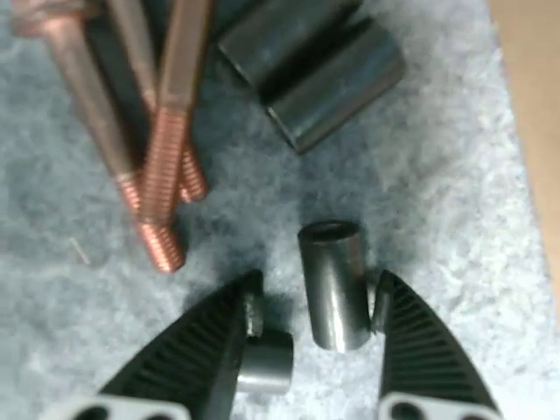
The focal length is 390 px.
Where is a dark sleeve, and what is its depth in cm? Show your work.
Location: (335, 283)
Edges: (327, 220), (344, 351)
Size in pixels = √((344 − 327)² + (351 − 220)²) = 132 px
Actual size ≈ 3.8 cm
Distance = focal length × actual size ÷ size in pixels = 390 × 3.8 ÷ 132 = 11.2 cm
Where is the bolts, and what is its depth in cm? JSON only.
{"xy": [162, 168], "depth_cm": 9.3}
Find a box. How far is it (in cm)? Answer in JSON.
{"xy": [532, 97], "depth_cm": 10.6}
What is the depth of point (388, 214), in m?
0.118
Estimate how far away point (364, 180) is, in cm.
11.5
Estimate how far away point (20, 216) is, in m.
0.107
